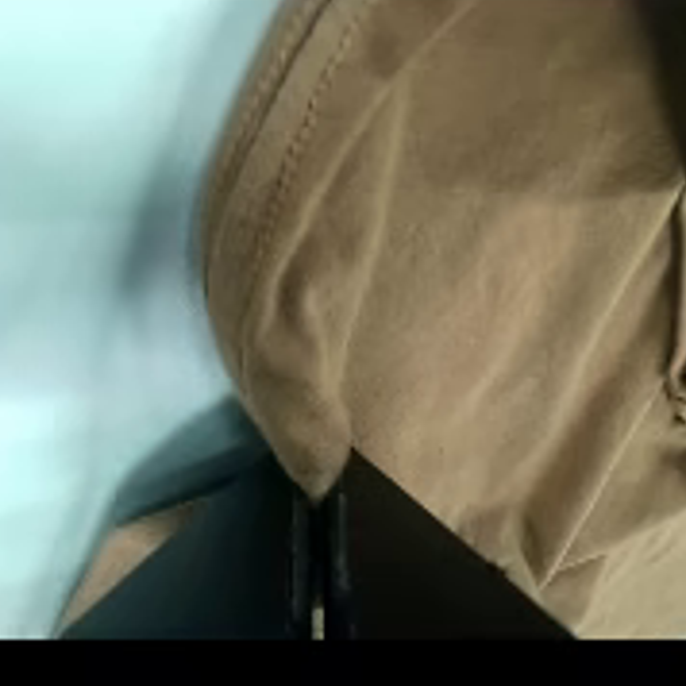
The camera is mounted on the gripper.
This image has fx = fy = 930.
The surface at column 36, row 603 is farther from the camera than the surface at column 36, row 105 by 2 in.
As the crow flies, the surface at column 36, row 105 to the surface at column 36, row 603 is 4 in.
In camera coordinates, the surface at column 21, row 186 has a depth of 5 in.
The estimated distance from the surface at column 21, row 348 to the surface at column 21, row 186 is 1 in.
The photo places the surface at column 136, row 79 at a depth of 5 in.
